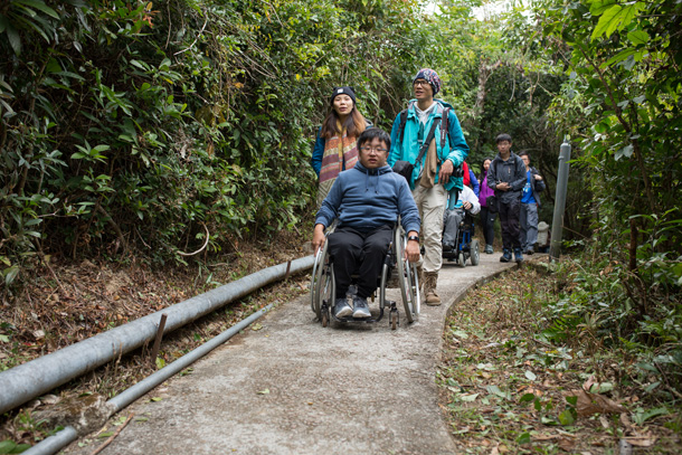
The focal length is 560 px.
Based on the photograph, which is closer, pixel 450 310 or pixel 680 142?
pixel 680 142

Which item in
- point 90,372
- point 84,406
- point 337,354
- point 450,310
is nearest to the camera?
point 84,406

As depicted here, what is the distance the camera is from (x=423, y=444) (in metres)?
2.37

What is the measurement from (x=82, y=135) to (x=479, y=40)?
1365 cm

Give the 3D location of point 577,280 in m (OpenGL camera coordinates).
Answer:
(1.97, -0.44, -4.69)

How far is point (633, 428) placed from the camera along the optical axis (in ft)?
7.78

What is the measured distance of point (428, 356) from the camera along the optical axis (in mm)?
3520

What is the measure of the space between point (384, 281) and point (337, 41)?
3.69m

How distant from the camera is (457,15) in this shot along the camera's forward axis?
13.6 meters

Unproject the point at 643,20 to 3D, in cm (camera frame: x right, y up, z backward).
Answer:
(154, 105, -286)

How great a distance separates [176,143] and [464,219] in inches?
208

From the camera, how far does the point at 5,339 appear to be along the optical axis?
282 centimetres

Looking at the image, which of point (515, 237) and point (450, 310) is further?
point (515, 237)

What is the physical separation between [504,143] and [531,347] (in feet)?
17.5

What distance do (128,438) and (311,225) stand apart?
5.23m

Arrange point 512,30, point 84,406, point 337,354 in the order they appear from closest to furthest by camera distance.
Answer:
point 84,406
point 337,354
point 512,30

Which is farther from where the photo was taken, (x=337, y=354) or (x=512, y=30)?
(x=512, y=30)

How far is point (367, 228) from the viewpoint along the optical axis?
4.34 meters

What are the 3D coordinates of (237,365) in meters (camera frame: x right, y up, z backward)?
(-0.62, -0.82, -3.36)

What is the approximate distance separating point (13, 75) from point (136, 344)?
5.03ft

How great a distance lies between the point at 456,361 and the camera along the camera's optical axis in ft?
12.0

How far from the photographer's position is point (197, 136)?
453 centimetres

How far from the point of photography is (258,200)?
5496 millimetres
